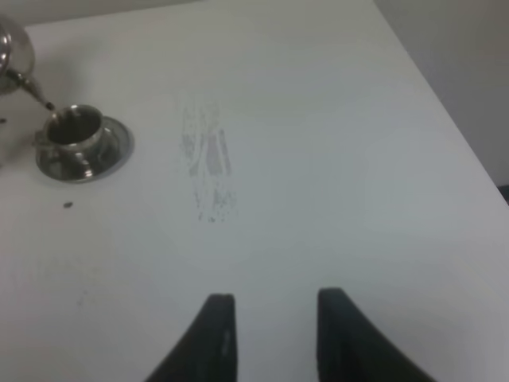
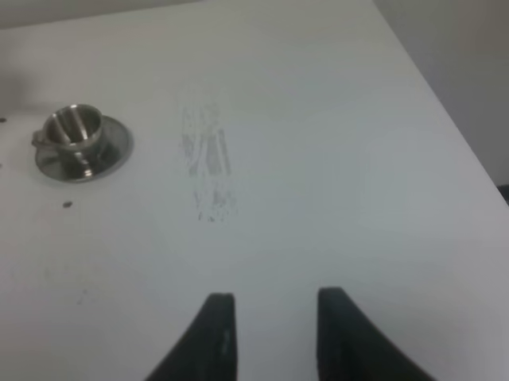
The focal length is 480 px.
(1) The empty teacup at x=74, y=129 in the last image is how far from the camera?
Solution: 47.8 centimetres
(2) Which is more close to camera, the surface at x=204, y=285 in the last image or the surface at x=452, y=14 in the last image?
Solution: The surface at x=204, y=285 in the last image
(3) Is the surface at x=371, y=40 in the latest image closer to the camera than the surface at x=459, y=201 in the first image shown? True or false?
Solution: False
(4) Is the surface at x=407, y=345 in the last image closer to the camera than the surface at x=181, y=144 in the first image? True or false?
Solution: True
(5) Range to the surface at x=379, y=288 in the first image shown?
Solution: 38.3 centimetres
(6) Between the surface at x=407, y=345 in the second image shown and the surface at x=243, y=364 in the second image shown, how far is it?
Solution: 12.0 centimetres
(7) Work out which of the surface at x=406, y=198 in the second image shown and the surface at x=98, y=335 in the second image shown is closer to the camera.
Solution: The surface at x=98, y=335 in the second image shown
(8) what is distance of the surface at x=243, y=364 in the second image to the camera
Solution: 34.6 centimetres
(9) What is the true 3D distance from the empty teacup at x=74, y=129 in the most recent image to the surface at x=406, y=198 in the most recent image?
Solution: 32.6 centimetres
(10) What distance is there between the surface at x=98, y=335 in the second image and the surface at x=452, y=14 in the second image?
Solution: 66.8 centimetres
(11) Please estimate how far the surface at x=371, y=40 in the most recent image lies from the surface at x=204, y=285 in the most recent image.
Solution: 39.1 centimetres
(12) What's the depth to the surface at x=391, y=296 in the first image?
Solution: 37.8 centimetres
